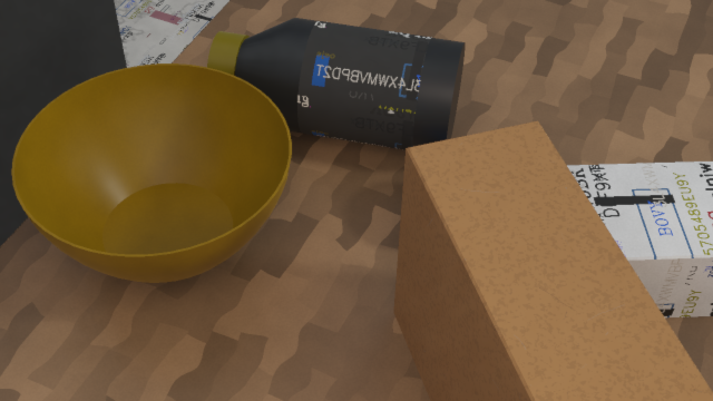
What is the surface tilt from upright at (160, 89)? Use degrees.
19
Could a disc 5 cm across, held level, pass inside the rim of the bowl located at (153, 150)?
yep
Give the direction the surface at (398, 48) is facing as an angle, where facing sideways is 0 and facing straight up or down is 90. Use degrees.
86
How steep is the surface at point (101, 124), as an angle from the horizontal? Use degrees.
63
